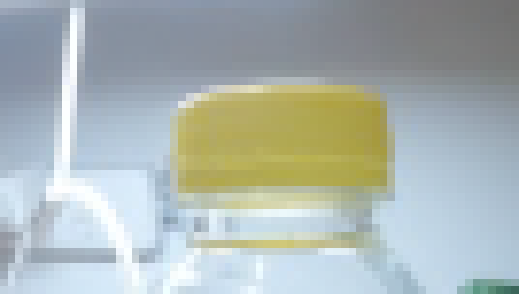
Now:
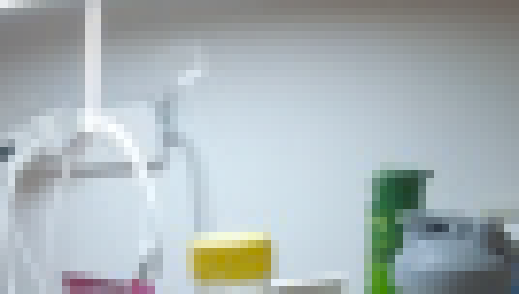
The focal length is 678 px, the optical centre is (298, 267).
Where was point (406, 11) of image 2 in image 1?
[483, 73]
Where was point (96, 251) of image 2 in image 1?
out of view
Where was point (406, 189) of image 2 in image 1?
out of view
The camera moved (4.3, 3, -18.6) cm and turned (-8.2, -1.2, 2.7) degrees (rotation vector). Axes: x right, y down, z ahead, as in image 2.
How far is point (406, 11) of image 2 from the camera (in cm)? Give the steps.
Match in image 1: (483, 73)
Lens distortion: too large to triangulate
Depth ≈ 72.0 cm
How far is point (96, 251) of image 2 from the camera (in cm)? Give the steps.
Match in image 1: out of view, so can't triangulate
Depth ≈ 81.5 cm
